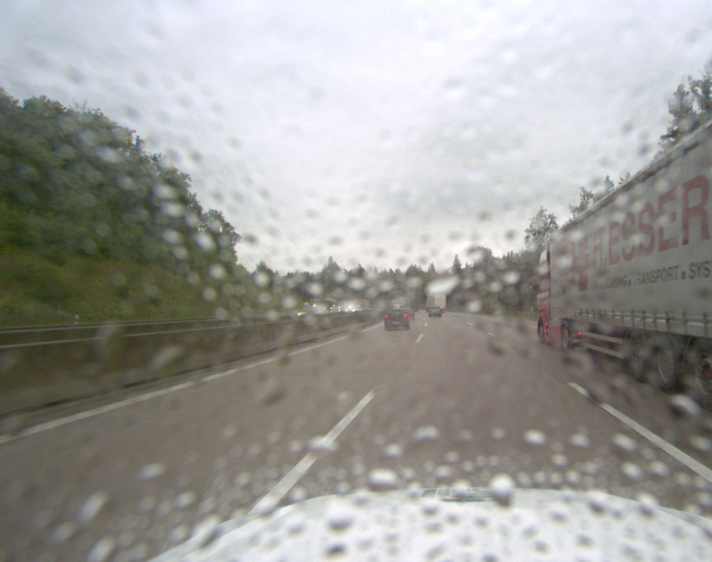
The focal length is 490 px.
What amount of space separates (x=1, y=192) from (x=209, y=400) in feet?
248

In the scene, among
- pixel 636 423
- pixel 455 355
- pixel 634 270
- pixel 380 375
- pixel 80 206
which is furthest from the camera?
pixel 80 206

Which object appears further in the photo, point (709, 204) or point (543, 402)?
point (543, 402)

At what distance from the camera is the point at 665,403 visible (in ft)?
21.0

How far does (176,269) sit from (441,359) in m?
73.1

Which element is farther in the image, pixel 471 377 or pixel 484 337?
pixel 484 337

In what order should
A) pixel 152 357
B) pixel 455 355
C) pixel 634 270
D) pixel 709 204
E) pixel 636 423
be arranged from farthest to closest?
pixel 455 355 > pixel 152 357 > pixel 634 270 > pixel 709 204 > pixel 636 423

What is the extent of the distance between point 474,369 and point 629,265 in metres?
4.18

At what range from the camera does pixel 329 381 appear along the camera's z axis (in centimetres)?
1029

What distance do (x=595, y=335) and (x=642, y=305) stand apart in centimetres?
518

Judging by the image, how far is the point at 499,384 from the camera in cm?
891

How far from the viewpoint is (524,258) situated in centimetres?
7171

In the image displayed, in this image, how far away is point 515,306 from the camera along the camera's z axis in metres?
75.4

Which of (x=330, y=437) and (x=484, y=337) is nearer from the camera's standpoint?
(x=330, y=437)

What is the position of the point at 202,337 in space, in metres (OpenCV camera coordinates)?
(-3.93, 1.54, 13.98)

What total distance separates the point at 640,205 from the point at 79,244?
198 ft

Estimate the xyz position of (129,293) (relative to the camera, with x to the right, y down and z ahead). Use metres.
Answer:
(-21.74, 1.36, 53.99)

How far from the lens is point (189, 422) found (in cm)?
706

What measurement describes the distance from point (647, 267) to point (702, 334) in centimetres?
217

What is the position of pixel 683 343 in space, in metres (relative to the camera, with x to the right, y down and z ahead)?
(4.99, 0.94, 6.58)

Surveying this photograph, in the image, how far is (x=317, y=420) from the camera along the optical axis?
675 centimetres

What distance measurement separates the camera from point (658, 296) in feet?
24.5

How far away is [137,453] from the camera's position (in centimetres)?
580
